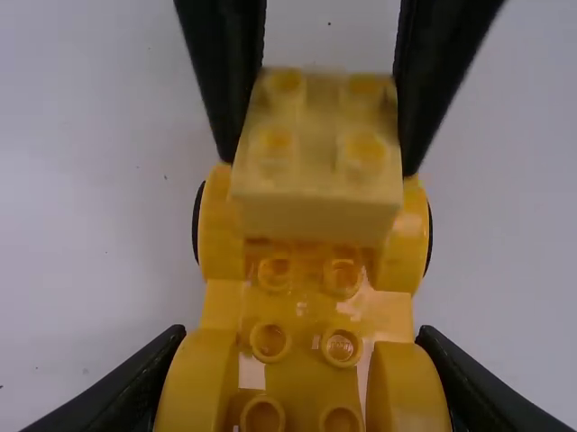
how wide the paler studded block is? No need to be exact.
3 centimeters
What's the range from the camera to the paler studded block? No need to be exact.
7 centimeters
